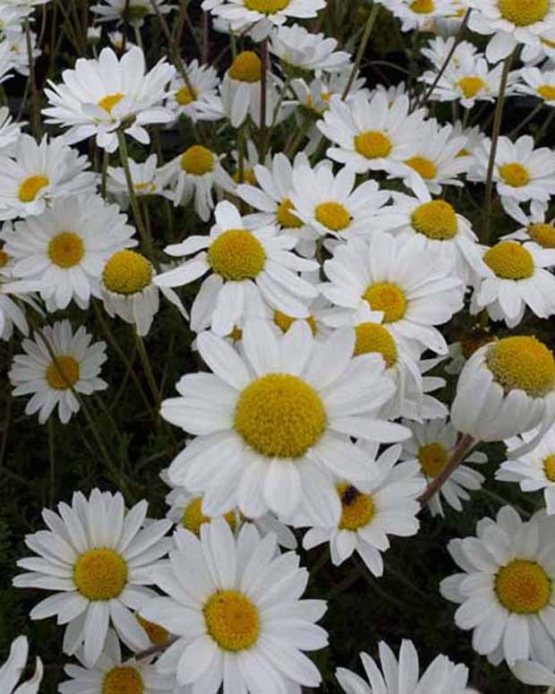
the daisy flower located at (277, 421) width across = 40 mm
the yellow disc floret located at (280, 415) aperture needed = 15 mm
